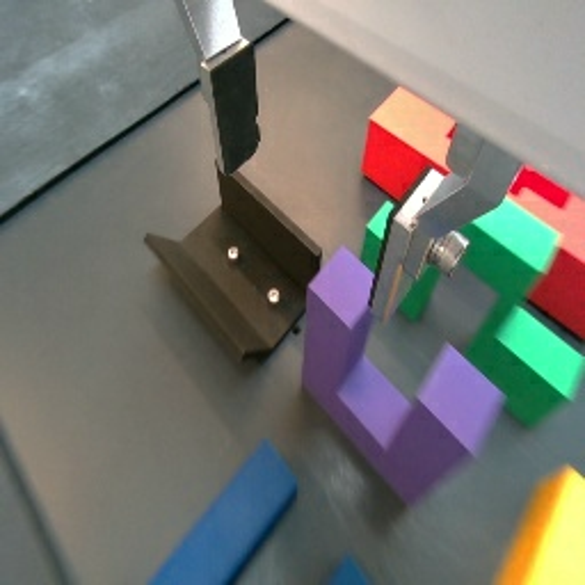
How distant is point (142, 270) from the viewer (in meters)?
0.323

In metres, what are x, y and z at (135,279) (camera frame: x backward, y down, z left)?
(-0.318, -0.008, 0.134)

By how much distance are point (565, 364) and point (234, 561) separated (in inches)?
9.11

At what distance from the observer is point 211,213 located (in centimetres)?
34.3

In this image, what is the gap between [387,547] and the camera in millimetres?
229

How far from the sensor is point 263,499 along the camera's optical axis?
21.3 centimetres

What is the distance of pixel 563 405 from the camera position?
0.880 feet

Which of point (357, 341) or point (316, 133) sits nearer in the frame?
point (357, 341)

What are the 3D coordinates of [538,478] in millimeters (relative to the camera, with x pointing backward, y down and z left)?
(-247, 98, -176)

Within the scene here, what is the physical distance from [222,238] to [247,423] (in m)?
0.132

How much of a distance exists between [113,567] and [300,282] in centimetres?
20.1

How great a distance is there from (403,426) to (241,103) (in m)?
0.145

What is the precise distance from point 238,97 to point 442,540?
9.21 inches

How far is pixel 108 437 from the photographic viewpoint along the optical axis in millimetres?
259

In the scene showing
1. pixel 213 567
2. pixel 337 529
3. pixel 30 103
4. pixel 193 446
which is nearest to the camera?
pixel 213 567

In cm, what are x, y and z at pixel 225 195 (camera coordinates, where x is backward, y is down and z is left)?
(-33.0, -6.7, 5.6)

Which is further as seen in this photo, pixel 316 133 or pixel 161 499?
pixel 316 133

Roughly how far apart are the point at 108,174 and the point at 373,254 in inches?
11.11

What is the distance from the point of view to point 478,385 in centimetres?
17.0

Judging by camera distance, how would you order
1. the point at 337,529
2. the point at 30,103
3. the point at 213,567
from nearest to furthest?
the point at 213,567 → the point at 337,529 → the point at 30,103

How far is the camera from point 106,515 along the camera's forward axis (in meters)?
0.237

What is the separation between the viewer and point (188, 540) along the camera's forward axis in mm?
204
